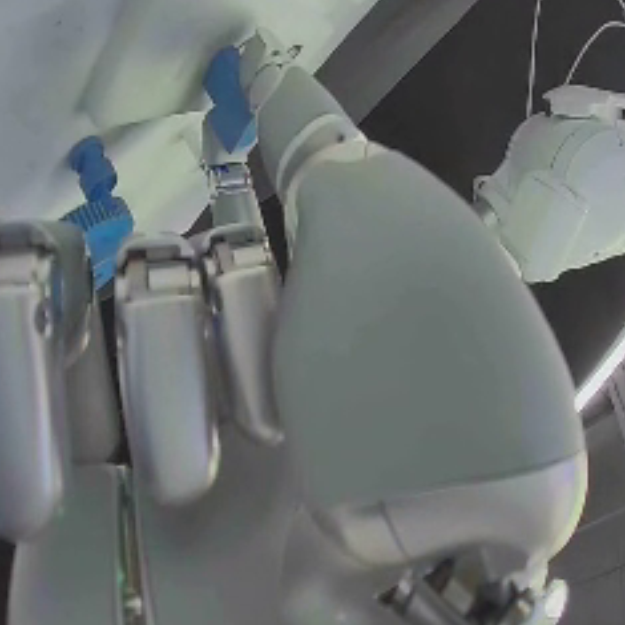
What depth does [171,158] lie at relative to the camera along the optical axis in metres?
0.173

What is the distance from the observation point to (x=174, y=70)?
0.332ft

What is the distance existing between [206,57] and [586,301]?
1340mm

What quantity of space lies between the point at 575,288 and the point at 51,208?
4.353 feet

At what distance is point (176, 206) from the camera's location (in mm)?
249

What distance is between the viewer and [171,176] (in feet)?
0.642

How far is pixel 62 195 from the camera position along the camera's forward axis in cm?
12.1

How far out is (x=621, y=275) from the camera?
3.263ft

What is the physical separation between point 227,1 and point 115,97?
1.70 inches

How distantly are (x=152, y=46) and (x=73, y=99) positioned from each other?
0.092ft

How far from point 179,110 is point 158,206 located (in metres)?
0.108

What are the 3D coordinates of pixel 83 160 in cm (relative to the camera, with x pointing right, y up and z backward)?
(-8.1, 3.8, -10.6)

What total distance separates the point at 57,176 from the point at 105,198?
21mm

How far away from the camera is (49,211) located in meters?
0.121

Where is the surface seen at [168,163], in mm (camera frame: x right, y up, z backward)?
(-78, 61, -177)

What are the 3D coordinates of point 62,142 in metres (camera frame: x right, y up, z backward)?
(-0.084, 0.040, -0.095)

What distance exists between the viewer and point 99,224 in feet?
0.359

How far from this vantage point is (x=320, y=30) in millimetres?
155
